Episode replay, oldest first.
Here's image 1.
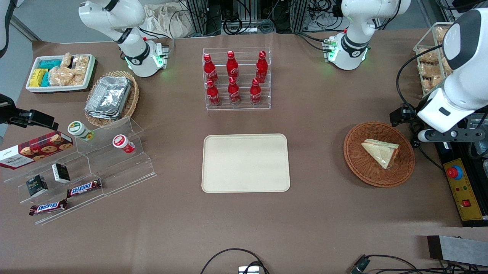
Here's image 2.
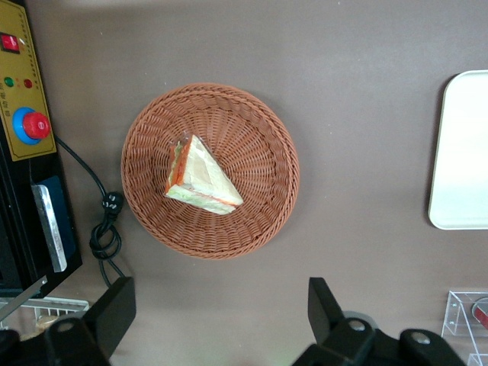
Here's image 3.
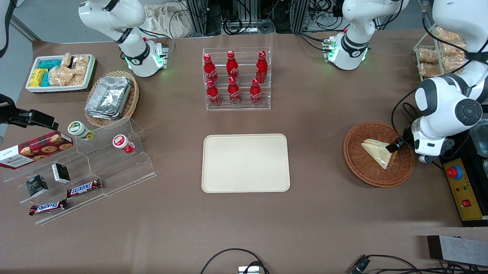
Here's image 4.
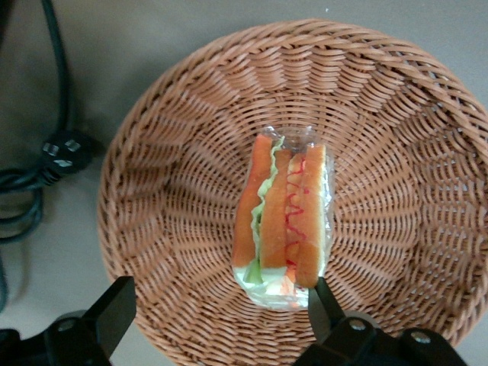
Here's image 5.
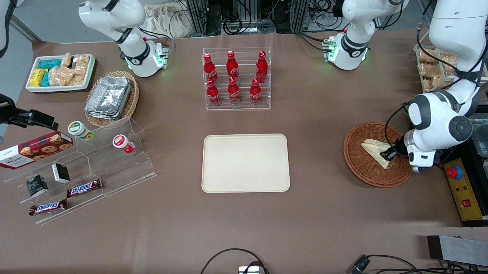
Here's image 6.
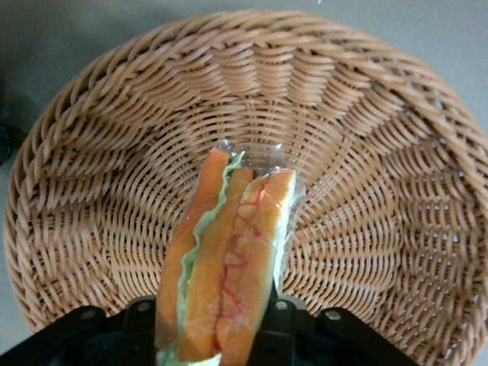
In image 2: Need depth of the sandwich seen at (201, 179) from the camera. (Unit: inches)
17.0
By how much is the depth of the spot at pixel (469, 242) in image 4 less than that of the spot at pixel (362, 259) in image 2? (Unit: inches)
13.7
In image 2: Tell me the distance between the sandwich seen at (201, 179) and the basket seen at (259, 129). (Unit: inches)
5.3
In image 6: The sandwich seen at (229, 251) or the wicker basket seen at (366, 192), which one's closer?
sandwich
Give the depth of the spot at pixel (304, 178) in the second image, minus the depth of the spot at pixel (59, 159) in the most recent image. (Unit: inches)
14.1
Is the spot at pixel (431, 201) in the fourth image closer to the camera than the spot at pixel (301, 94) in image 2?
Yes
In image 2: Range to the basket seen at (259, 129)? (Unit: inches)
19.3
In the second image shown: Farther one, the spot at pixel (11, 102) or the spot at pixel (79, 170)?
spot at pixel (79, 170)
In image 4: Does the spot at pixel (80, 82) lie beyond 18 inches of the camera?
No
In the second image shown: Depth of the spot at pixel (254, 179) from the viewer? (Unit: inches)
20.5
